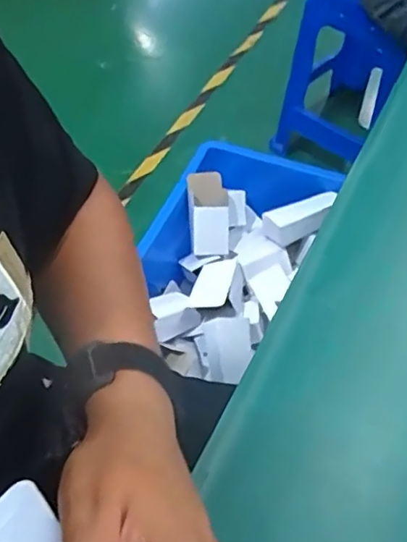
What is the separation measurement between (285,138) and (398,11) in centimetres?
51.9

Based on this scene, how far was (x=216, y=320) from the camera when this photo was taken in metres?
0.906

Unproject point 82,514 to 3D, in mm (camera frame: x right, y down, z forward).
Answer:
(-50, 101, 231)

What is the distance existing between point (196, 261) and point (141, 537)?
0.857m

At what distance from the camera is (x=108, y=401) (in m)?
0.293

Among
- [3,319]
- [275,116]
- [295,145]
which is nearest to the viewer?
[3,319]

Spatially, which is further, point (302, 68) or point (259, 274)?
point (302, 68)

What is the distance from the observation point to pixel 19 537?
0.834ft

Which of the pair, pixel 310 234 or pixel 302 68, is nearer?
pixel 310 234

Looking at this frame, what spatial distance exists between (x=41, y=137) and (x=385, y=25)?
3.465 ft

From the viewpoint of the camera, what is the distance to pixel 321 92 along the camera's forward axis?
1828 mm

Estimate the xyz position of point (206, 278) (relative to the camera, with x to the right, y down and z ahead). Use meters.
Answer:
(0.006, 0.014, 1.044)

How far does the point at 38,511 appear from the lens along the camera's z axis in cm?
26.3

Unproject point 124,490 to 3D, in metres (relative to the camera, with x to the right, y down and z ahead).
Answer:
(-0.034, 0.095, 0.241)

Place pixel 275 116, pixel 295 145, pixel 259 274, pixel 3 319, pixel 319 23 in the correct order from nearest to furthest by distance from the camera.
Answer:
pixel 3 319 → pixel 259 274 → pixel 319 23 → pixel 295 145 → pixel 275 116

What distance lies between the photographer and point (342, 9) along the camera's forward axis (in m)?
1.281

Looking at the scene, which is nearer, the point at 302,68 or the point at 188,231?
the point at 188,231

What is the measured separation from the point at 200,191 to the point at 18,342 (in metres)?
0.782

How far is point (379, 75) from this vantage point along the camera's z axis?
1763 mm

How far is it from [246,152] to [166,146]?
0.678m

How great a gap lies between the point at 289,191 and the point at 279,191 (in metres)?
0.018

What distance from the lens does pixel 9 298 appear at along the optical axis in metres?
0.294

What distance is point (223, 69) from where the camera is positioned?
6.375ft
